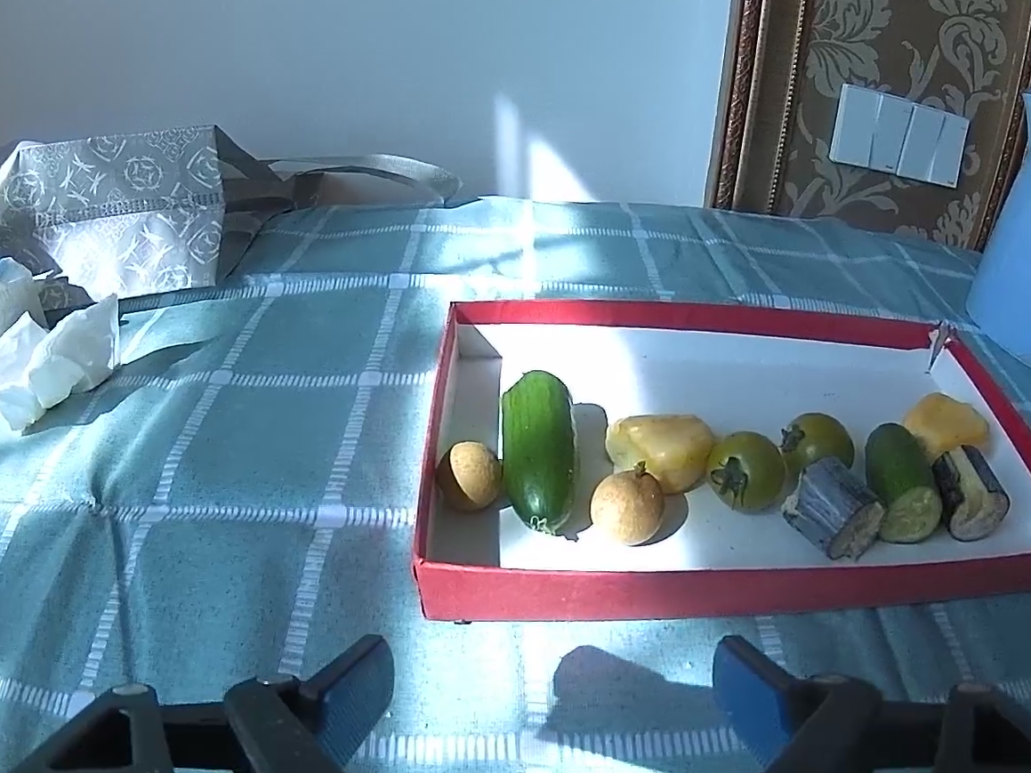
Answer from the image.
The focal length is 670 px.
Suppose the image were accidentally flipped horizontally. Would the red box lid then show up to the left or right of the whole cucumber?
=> left
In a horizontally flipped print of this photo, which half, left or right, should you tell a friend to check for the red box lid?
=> left
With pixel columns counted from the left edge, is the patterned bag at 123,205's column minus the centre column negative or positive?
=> negative
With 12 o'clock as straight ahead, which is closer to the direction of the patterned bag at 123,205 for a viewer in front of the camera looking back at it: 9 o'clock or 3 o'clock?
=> 3 o'clock
